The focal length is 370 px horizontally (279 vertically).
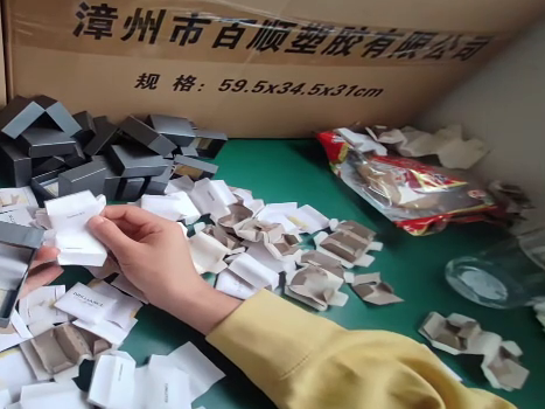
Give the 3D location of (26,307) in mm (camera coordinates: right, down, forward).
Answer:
(-184, 113, 252)

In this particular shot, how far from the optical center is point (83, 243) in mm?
264

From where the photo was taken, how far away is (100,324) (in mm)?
264

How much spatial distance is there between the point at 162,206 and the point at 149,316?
145 millimetres

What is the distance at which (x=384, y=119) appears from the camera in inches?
26.40

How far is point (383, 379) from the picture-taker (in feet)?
0.989

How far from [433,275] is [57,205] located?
0.422 m

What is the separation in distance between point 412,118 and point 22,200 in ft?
1.938

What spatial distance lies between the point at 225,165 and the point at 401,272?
0.276 m

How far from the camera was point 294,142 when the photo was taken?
627mm

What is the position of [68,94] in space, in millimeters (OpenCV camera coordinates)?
(-209, -165, 368)

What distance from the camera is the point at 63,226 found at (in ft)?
0.835

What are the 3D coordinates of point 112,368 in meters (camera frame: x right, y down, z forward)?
(-0.102, 0.153, 0.241)

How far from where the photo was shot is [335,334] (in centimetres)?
30.5

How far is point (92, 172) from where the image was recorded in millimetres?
322

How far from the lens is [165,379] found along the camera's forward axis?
0.270 metres

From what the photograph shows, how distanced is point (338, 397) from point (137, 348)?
139 millimetres
